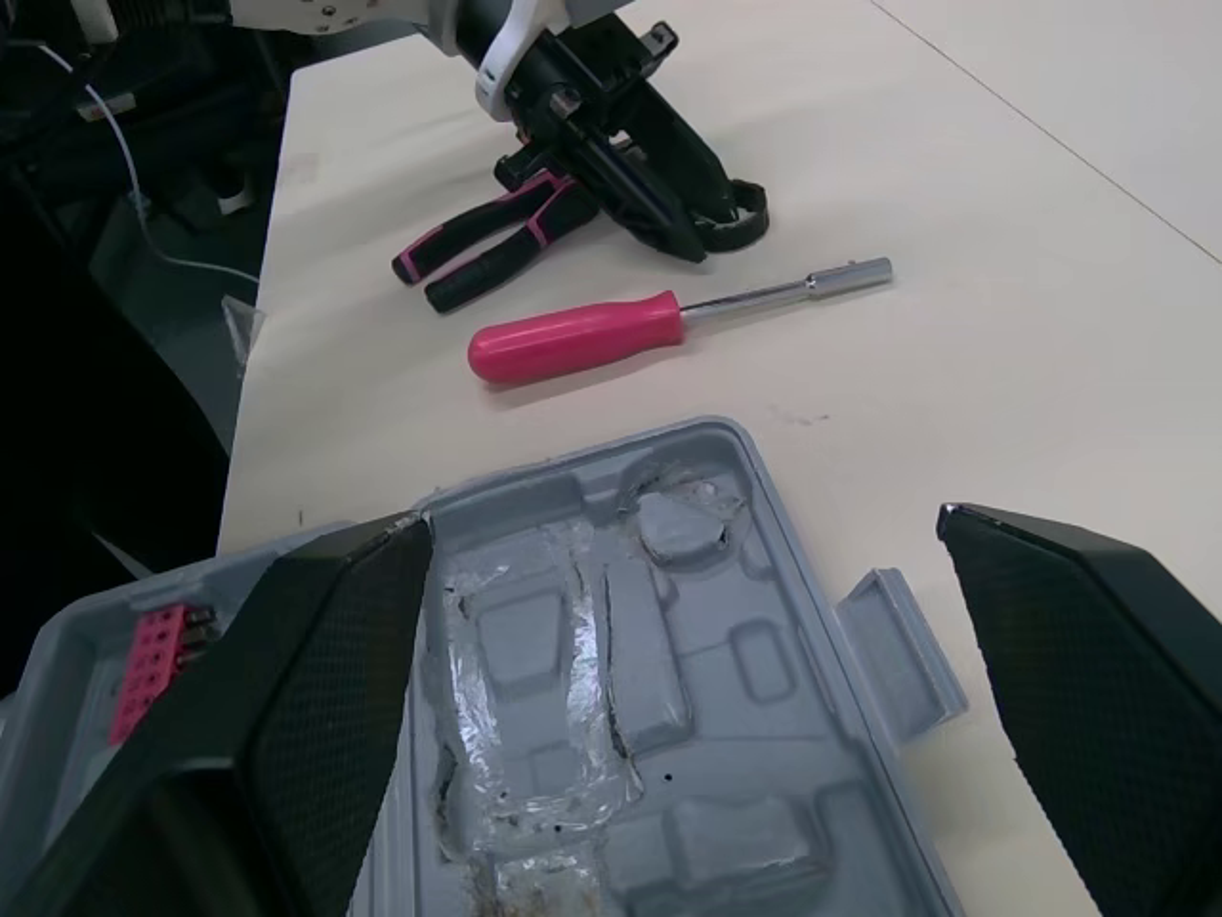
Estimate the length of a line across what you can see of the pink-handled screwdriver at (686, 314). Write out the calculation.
True span ≈ 17.8 cm
Endpoints: (471, 363), (890, 268)
Span in pixels = sqrt((890 - 471)^2 + (363 - 268)^2) = 430 px
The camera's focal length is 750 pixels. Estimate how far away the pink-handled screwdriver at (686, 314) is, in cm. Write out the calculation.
Depth = focal length * true span / span in pixels = 750 * 17.8 / 430 = 31.0 cm
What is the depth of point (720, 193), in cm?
33.7
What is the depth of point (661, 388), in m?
0.303
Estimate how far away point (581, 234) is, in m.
0.383
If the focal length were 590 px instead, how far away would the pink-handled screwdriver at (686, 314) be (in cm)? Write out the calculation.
Depth = focal length * true span / span in pixels = 590 * 17.8 / 430 = 24.4 cm
